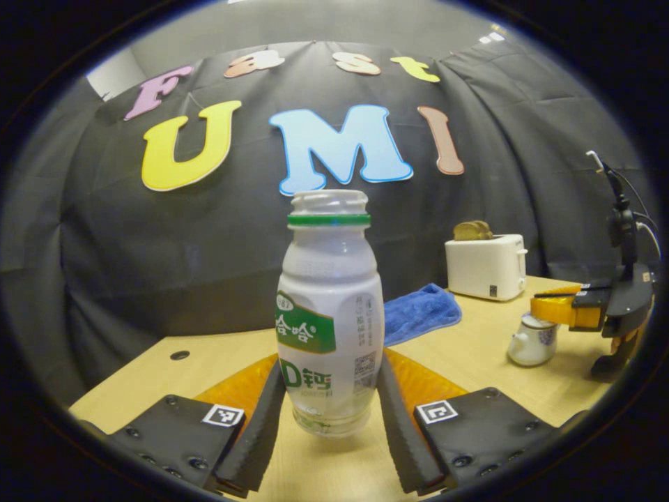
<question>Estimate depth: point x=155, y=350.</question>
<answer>Roughly 38.7 cm from the viewpoint.</answer>
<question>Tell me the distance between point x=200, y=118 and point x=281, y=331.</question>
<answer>roughly 76.1 cm</answer>
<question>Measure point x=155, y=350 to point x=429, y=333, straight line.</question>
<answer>The distance is about 66.1 cm.</answer>
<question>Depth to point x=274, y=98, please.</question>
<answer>It's roughly 53.5 cm from the lens.</answer>
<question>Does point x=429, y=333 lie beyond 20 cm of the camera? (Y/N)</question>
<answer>Y</answer>
